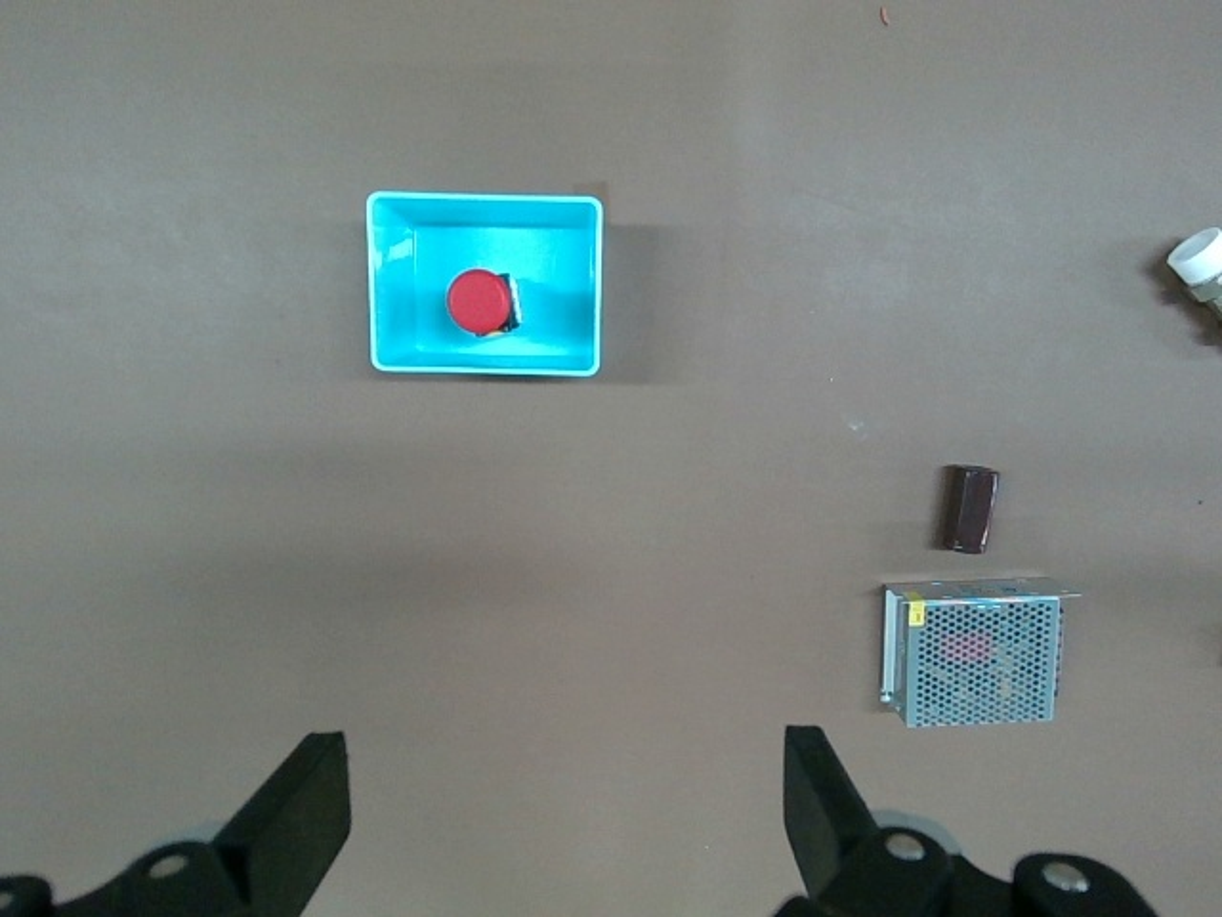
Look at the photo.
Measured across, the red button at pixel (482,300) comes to 39 millimetres.
